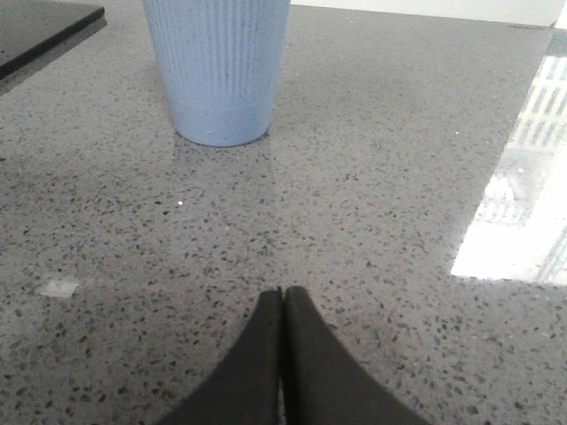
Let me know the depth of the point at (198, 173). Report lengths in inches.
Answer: Close to 8.6 in.
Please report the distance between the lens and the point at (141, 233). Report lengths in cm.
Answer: Roughly 18.3 cm from the viewpoint.
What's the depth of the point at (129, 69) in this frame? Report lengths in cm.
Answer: Roughly 30.6 cm from the viewpoint.
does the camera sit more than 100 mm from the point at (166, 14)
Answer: yep
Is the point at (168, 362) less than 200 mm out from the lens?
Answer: yep
